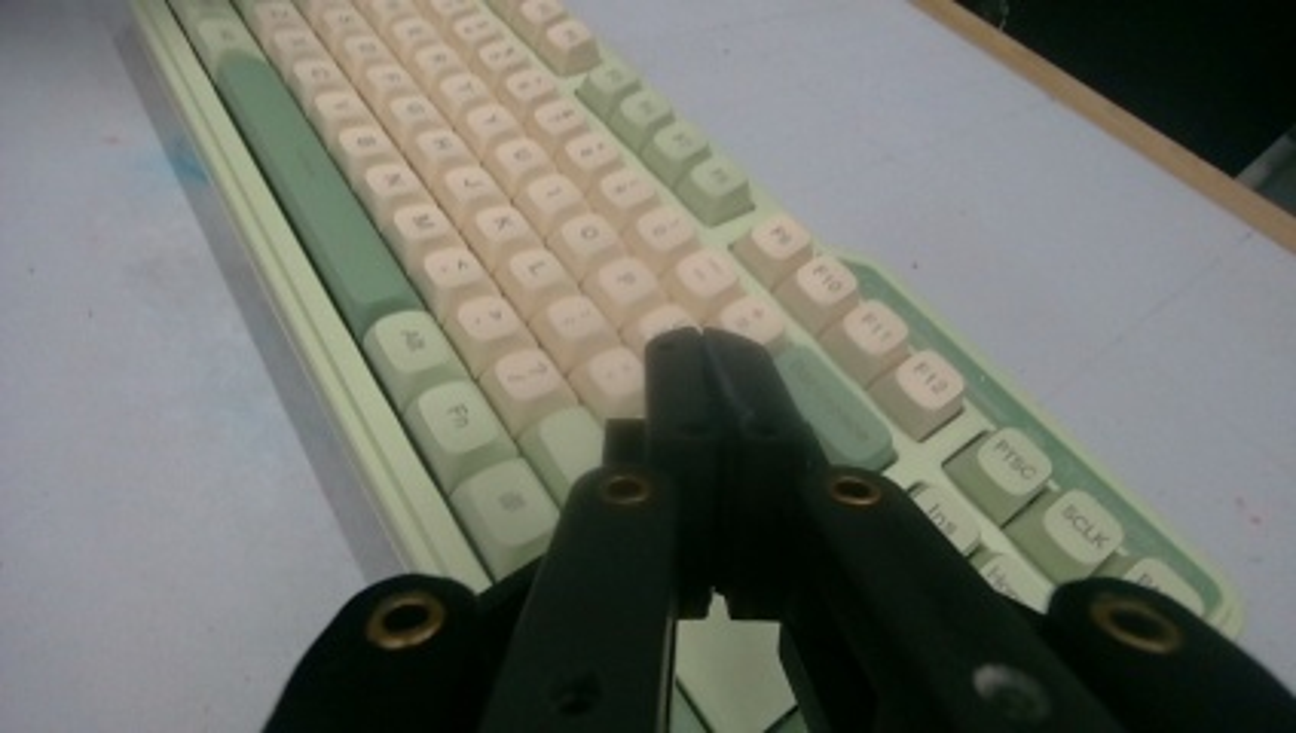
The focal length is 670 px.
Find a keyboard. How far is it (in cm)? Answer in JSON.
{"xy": [496, 218], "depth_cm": 18.2}
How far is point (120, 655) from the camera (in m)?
0.130
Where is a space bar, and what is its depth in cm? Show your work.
Pixel: (365, 282)
Edges: (283, 206), (338, 173)
Apparent size = sqrt((338 - 283)**2 + (206 - 173)**2) = 64 px
True size ~ 1.7 cm
Depth = focal length * true size / apparent size = 670 * 1.7 / 64 = 17.8 cm
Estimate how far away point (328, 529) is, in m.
0.152
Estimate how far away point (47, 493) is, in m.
0.145
